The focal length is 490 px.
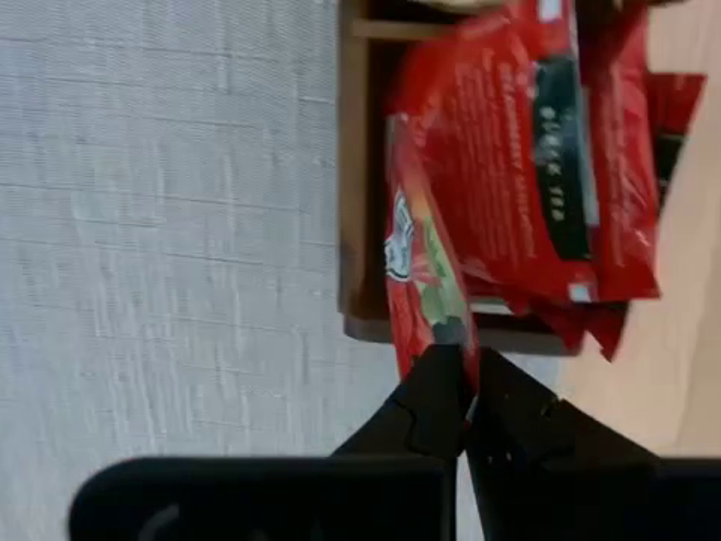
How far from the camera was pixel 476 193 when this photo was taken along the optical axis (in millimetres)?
110

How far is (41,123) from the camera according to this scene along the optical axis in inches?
7.90

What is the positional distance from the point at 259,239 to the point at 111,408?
11.9cm

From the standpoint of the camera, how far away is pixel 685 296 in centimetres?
18.5

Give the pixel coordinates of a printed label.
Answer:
[422, 271]

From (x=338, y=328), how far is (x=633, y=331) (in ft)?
0.410

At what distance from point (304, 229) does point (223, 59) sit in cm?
6.8

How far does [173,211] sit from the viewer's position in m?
0.205

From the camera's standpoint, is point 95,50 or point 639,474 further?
point 95,50

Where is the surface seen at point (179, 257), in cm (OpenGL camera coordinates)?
(-7.5, 0.5, -21.2)

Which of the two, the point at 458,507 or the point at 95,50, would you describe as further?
the point at 458,507

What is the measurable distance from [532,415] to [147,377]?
212 mm

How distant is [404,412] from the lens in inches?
2.73

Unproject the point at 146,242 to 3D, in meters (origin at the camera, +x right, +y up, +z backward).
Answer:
(-0.088, 0.011, -0.212)

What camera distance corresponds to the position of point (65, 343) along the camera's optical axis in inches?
9.31

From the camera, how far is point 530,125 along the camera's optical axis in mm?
100

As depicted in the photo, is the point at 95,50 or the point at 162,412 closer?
the point at 95,50

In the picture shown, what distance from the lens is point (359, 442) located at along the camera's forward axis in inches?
2.45
